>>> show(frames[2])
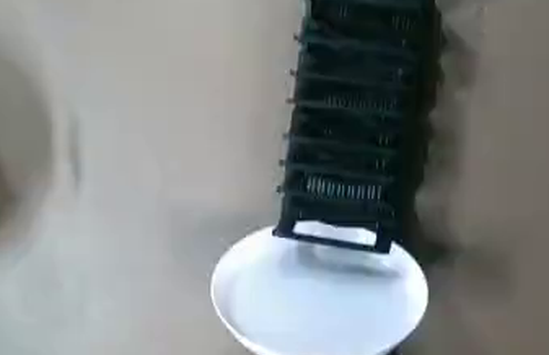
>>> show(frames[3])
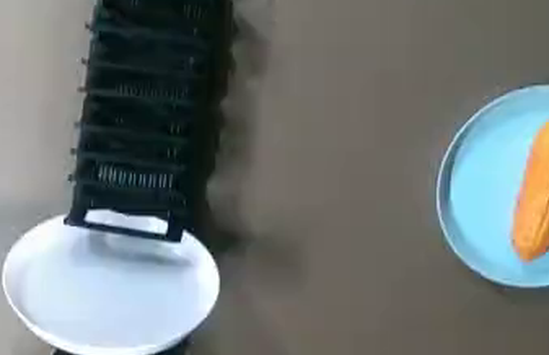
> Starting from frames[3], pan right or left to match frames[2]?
left
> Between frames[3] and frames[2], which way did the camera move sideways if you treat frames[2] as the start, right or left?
right
